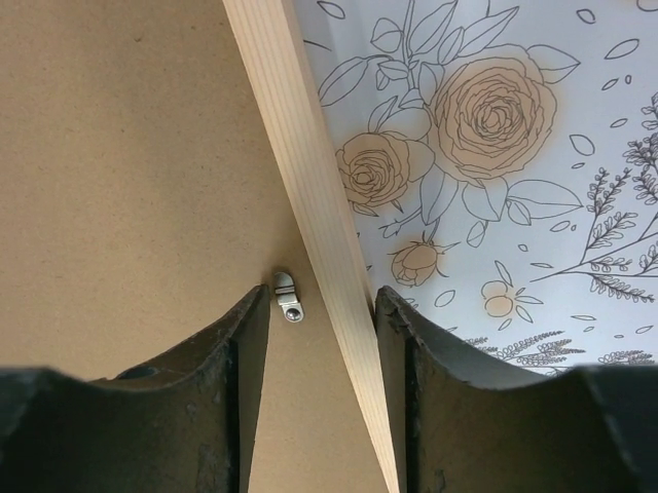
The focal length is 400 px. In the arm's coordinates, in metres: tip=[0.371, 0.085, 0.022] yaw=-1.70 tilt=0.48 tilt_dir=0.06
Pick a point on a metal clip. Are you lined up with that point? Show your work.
Metal clip: at (284, 285)
Spot straight below the gripper: (321, 295)
Gap right in the image ≈ -0.015 m
Gap up in the image ≈ 0.001 m
Image right, in the arm's axes = (cos(yaw), sin(yaw)) = (cos(-1.70), sin(-1.70)) = (-0.129, -0.992)
Image up, in the arm's axes = (-sin(yaw), cos(yaw)) = (0.992, -0.129)
Move = gap right × image right + gap up × image up = -0.015 × (-0.129, -0.992) + 0.001 × (0.992, -0.129) = (0.003, 0.015) m
New position = tip + move = (0.371, 0.085) + (0.003, 0.015) = (0.374, 0.100) m
Distance to move = √(0.003² + 0.015²) = 0.015 m
Lined up (within 0.02 m)? 0.015 < 0.02, so yes
